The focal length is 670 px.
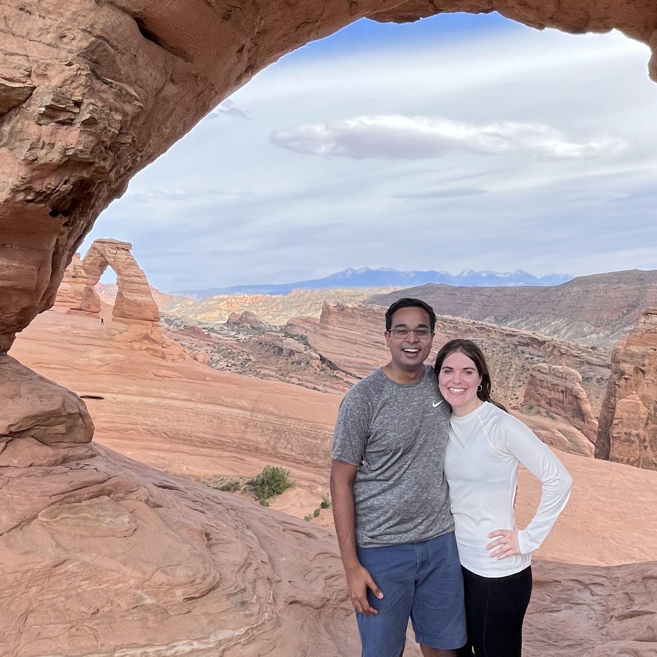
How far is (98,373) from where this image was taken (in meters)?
16.5

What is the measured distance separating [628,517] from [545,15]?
716cm

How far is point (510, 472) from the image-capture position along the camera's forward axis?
2.78 meters

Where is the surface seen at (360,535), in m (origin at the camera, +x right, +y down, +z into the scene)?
(0.17, 0.86, 2.95)

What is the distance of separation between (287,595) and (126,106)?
9.51 feet

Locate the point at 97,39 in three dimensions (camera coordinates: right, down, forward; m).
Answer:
(-1.07, -1.40, 3.39)

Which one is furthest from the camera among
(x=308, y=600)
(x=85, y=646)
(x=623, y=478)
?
(x=623, y=478)

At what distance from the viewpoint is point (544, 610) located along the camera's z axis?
16.4 feet

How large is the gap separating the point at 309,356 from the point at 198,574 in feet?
84.3

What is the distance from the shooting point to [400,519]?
2877mm

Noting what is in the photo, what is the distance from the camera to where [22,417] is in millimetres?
4159

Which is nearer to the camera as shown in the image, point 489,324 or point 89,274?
point 89,274

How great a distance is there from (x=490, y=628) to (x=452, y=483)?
1.98 feet

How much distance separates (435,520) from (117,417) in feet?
35.7

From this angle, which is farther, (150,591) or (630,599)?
(630,599)

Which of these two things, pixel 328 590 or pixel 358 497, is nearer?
pixel 358 497

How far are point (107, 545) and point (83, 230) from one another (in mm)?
1746

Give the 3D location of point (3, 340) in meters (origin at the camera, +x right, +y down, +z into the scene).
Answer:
(-1.81, 0.04, 4.37)

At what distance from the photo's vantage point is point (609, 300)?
215 feet

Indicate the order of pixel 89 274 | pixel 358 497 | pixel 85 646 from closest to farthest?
1. pixel 358 497
2. pixel 85 646
3. pixel 89 274

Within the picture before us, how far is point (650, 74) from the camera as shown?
191 inches

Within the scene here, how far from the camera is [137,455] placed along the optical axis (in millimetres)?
10952

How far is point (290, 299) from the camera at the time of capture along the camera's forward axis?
76885mm
